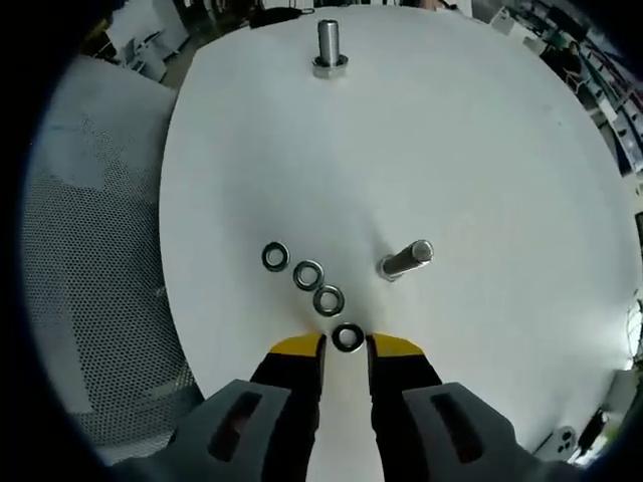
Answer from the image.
range to the white table at (482, 151) (centimeters): 14.9
depth reading for the threaded stud at (405, 260) (centimeters): 8.2
camera-to-spot at pixel (371, 186) distance (centimeters): 14.2
sensor-to-spot at pixel (422, 228) distance (centimeters): 13.5
